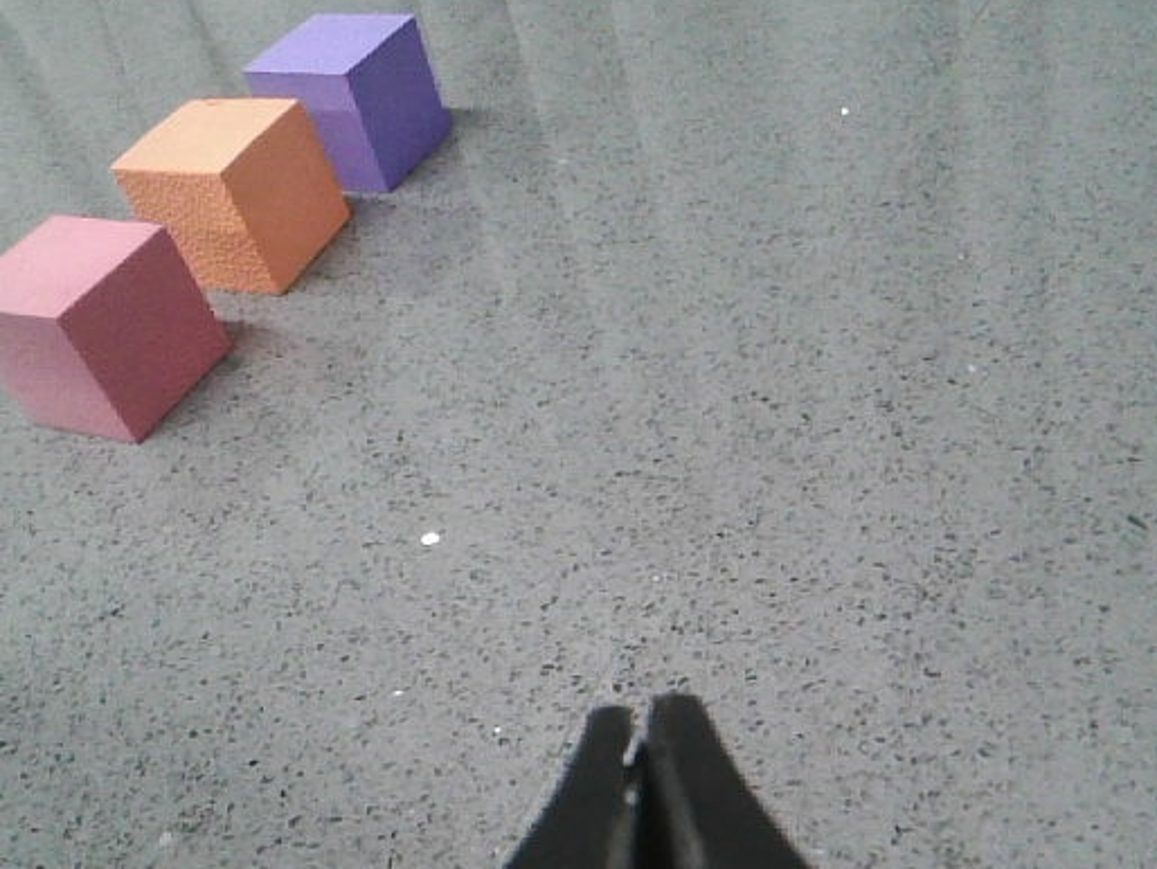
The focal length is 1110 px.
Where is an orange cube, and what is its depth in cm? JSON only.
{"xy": [235, 176], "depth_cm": 44.9}
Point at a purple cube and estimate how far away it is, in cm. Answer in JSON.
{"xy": [356, 68], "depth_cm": 49.7}
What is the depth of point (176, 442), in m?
0.42
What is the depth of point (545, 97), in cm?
57.5
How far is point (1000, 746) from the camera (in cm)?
27.4
